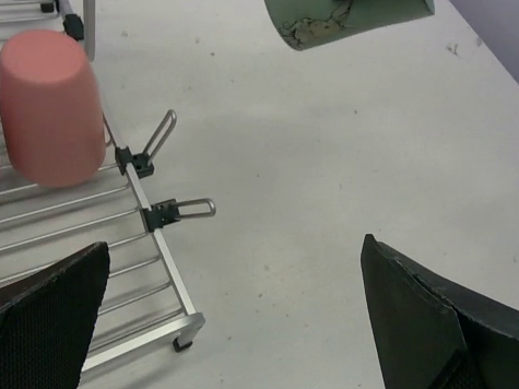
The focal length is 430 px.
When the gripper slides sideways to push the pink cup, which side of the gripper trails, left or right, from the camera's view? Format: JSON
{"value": "right"}
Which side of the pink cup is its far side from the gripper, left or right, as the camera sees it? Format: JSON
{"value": "left"}
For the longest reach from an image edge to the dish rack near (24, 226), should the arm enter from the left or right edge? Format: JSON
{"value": "right"}
